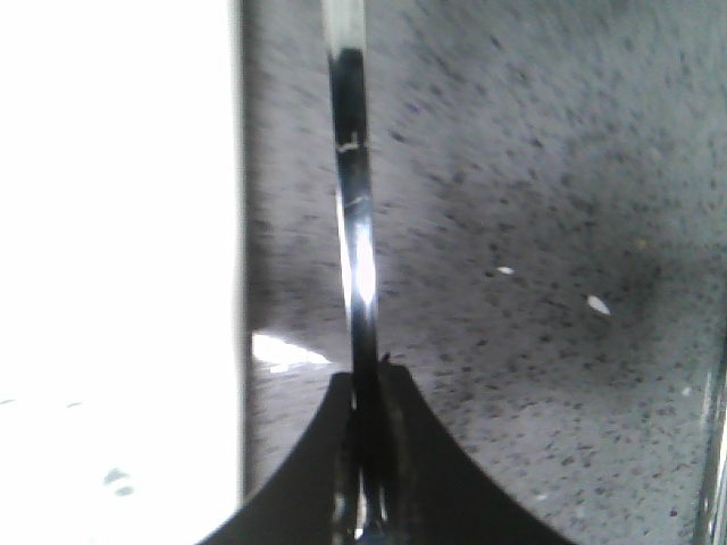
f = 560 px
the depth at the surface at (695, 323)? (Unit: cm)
17.5cm
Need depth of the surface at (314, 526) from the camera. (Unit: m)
0.064m
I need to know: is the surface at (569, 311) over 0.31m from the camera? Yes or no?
No
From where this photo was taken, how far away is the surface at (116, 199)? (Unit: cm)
16.8cm
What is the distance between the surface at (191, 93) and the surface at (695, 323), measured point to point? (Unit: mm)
168mm
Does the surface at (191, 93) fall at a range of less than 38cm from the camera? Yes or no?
Yes
